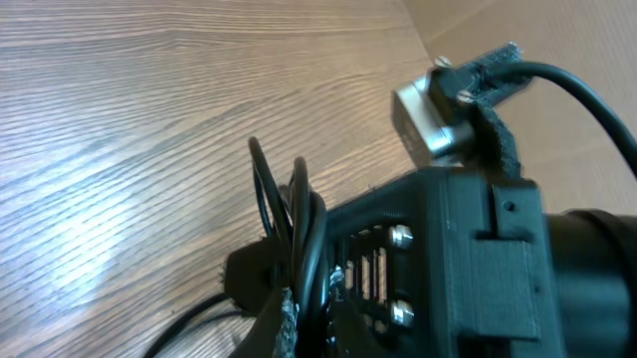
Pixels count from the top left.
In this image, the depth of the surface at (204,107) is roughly 36.8 centimeters.
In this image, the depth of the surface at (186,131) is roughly 34.6 centimeters.
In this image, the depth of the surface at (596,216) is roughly 11.6 centimeters.
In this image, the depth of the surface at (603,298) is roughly 10.1 centimeters.
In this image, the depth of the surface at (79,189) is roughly 27.0 centimeters.
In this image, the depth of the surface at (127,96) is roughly 31.6 centimeters.
